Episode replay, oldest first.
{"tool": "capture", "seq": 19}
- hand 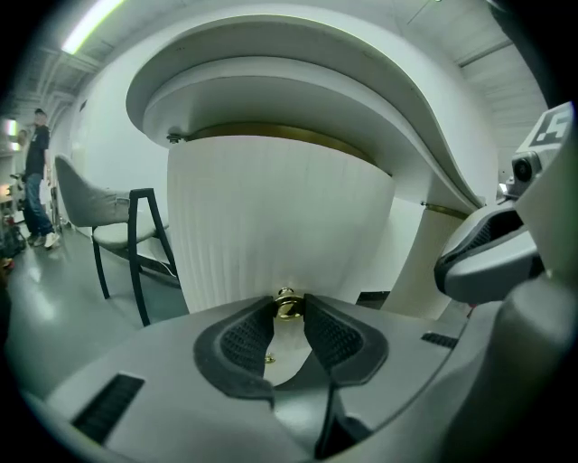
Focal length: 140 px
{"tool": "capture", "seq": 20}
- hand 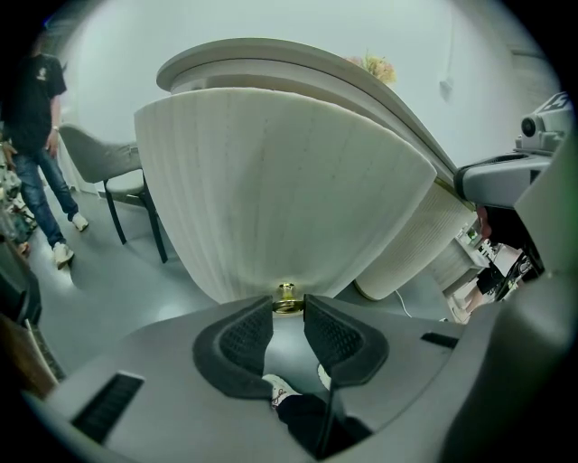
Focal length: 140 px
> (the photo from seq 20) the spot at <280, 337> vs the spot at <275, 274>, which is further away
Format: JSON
{"value": "spot at <280, 337>"}
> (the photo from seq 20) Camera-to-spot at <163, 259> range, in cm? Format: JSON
{"value_cm": 64.1}
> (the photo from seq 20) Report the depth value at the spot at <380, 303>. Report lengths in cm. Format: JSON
{"value_cm": 65.5}
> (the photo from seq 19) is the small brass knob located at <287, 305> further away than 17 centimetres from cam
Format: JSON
{"value": false}
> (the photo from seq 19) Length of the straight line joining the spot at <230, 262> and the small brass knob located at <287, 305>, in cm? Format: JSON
{"value_cm": 6.2}
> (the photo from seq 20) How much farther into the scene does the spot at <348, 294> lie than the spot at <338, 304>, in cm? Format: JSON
{"value_cm": 57.0}
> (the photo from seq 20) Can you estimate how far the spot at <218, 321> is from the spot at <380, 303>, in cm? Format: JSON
{"value_cm": 91.0}
